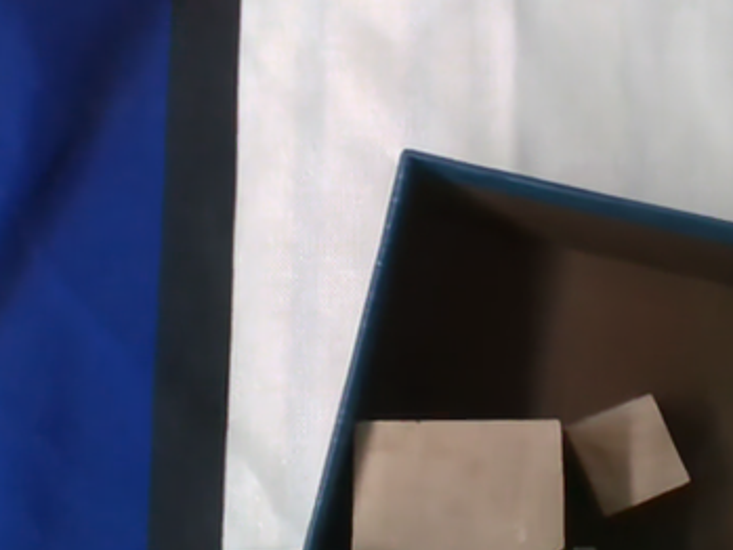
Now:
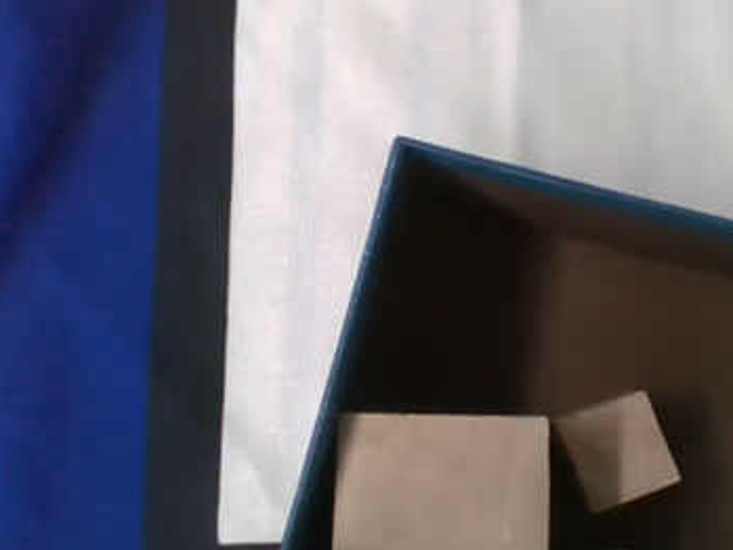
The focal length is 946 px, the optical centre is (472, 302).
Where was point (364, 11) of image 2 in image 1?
[365, 31]
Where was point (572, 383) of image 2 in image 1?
[579, 388]
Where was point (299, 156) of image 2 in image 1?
[302, 171]
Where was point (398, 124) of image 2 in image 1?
[398, 141]
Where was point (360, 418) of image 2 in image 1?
[375, 426]
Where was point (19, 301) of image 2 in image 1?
[24, 315]
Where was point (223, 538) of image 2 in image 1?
[227, 549]
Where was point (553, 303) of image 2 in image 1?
[554, 312]
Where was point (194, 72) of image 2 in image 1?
[198, 90]
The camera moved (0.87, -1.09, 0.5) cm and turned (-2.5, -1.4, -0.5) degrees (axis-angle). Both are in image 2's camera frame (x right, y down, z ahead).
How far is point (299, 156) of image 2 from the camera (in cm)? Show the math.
Same point in image 1: (302, 171)
Lens distortion: small
Corrected for the turn = (302, 171) rotated by (2.5, 1.4, 0.5) degrees = (326, 128)
Disparity in y = 128 - 156 = -28 px
Pixels from centre = 128 - 302 = -174 px
Depth = (focal length × move down - pixels from centre × move ahead) / disparity = (946 × (-1.09) - (-174) × 0.5) / (-28) = (-1031.14 - (-87)) / (-28) = -944.14 / (-28) = 33.7 cm
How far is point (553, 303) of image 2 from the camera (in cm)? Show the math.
Same point in image 1: (554, 312)
Lens distortion: small
Corrected for the turn = (554, 312) rotated by (2.5, 1.4, 0.5) degrees = (577, 272)
Disparity in y = 272 - 303 = -31 px
Pixels from centre = 272 - 302 = -30 px
Depth = (focal length × move down - pixels from centre × move ahead) / disparity = (946 × (-1.09) - (-30) × 0.5) / (-31) = (-1031.14 - (-15)) / (-31) = -1016.14 / (-31) = 32.8 cm
